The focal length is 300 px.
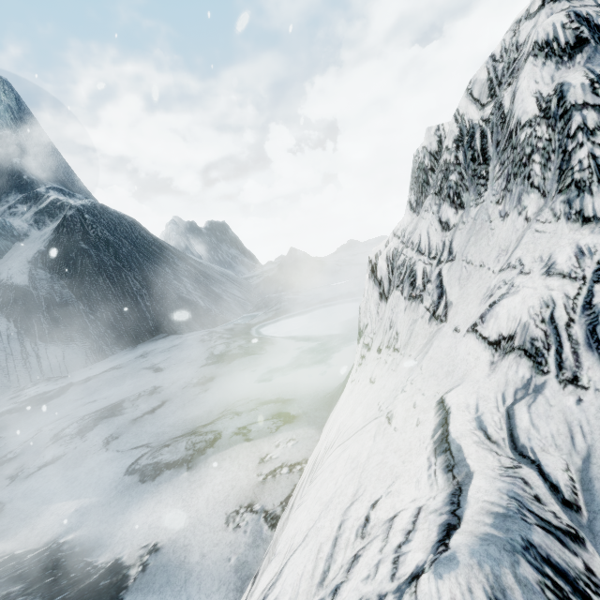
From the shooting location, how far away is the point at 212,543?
293 cm

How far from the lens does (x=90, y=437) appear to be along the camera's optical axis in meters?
6.31

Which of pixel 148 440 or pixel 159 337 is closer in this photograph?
pixel 148 440

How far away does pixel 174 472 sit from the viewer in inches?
172

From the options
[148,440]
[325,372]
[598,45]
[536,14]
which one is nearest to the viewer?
[598,45]

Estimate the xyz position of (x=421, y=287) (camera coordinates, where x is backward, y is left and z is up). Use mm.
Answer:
(-2449, -991, 103)

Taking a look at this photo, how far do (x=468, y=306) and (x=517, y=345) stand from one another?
52cm

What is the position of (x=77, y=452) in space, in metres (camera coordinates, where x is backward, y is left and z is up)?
(-5.83, 4.33, -2.96)

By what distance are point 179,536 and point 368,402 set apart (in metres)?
2.61

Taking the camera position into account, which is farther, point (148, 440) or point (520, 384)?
point (148, 440)

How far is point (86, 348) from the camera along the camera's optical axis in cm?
1534

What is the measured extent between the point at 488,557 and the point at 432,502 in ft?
1.14

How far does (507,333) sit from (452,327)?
0.39 m

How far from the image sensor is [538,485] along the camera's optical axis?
1.16 m

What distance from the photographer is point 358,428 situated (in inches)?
84.3

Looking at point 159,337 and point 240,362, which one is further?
point 159,337

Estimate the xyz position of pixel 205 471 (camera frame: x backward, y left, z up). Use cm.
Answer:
(-418, 131, -239)

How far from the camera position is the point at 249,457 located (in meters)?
4.12

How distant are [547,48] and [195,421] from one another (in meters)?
6.93

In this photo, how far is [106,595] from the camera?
8.56 feet

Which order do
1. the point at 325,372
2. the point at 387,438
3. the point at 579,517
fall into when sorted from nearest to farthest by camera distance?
the point at 579,517, the point at 387,438, the point at 325,372

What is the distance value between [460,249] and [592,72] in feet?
4.10

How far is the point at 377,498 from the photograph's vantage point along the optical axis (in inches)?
59.5
